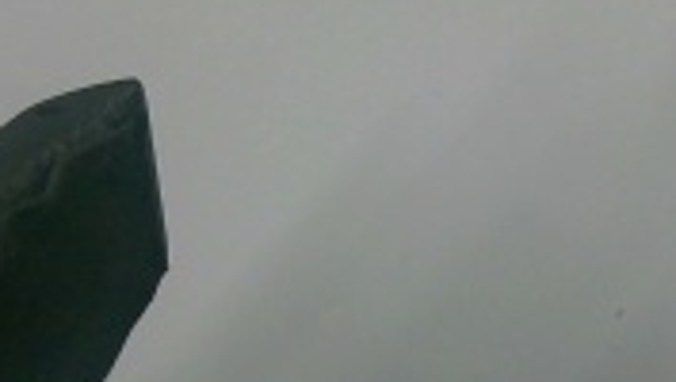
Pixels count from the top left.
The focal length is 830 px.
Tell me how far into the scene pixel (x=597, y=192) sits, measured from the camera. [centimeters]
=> 16.2 cm
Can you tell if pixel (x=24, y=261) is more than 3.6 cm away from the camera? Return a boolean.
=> True
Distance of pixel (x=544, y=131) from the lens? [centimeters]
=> 17.3 cm
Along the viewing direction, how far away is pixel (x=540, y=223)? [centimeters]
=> 16.2 cm
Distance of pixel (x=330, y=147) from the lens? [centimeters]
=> 18.9 cm
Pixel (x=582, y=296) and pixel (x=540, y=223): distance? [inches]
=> 0.7 in
